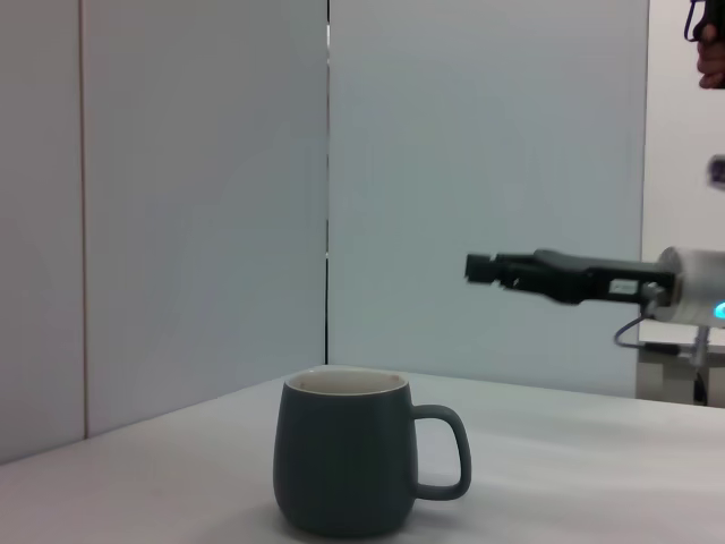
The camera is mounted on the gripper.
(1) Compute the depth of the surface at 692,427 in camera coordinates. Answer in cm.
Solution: 65
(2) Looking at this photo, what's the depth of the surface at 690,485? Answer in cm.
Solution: 50
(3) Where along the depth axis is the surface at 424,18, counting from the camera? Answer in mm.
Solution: 847
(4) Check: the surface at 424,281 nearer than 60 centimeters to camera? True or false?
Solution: False.
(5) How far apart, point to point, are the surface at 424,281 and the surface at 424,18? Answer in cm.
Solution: 32
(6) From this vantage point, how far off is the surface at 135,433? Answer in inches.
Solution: 25
